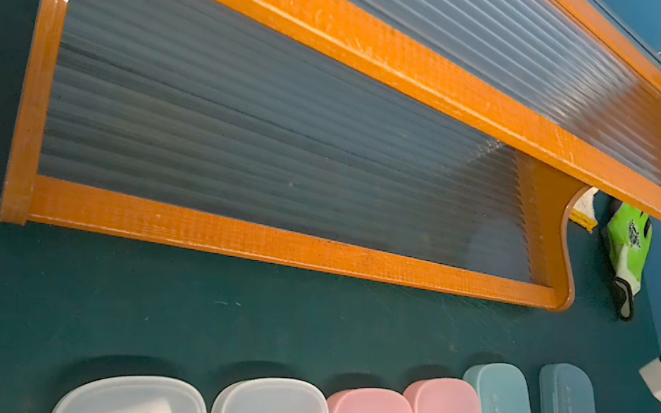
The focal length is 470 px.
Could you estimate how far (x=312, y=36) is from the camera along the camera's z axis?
167 mm

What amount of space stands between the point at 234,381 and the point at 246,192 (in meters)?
0.106

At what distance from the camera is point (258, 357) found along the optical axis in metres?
0.291

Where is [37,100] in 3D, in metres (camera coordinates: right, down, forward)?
(-0.131, -0.044, 0.212)

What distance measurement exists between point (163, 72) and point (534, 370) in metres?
0.414

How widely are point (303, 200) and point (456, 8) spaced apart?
0.149 m

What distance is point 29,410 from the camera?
0.217 meters

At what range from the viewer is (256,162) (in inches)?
12.14

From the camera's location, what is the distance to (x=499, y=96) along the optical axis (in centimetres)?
23.1

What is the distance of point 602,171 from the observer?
28.8cm

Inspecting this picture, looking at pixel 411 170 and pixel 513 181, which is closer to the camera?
pixel 411 170

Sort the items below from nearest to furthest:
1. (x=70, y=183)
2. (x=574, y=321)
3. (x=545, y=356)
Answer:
1. (x=70, y=183)
2. (x=545, y=356)
3. (x=574, y=321)

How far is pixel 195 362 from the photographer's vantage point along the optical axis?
0.267 metres

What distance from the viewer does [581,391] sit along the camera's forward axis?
19.30 inches

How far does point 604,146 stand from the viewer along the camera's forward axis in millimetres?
307

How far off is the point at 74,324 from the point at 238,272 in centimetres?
9.3

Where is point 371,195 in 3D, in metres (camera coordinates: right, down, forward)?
(0.031, -0.007, 0.363)

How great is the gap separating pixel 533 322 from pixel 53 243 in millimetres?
430

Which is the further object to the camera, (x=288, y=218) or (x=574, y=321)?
(x=574, y=321)

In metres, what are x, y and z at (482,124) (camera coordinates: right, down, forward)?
(0.073, -0.036, 0.224)

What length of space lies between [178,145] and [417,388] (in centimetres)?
23.5

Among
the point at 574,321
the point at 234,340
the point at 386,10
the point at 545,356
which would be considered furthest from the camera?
the point at 574,321

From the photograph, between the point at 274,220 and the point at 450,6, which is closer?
the point at 450,6
